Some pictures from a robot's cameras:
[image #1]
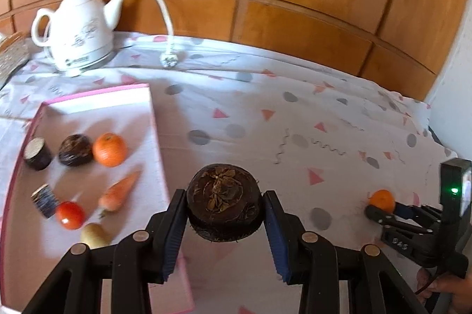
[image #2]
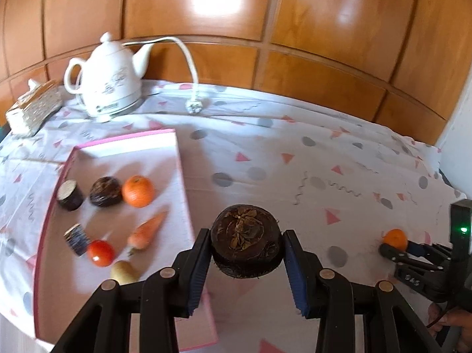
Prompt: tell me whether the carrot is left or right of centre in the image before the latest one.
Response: left

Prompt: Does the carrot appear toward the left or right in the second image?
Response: left

